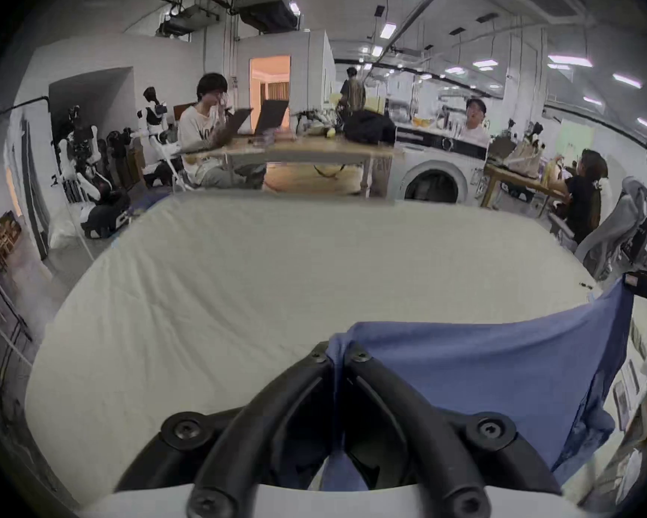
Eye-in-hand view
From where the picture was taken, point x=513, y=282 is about 17in away.
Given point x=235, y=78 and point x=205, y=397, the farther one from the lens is point x=235, y=78.
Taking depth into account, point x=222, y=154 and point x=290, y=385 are 37in apart.
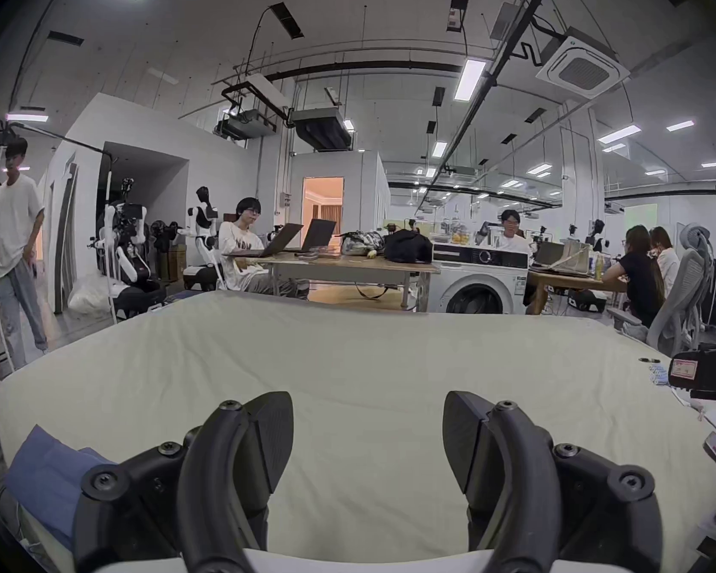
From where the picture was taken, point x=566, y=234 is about 184in away.
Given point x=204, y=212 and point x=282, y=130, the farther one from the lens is point x=282, y=130.
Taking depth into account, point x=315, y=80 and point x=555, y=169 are 287in apart.
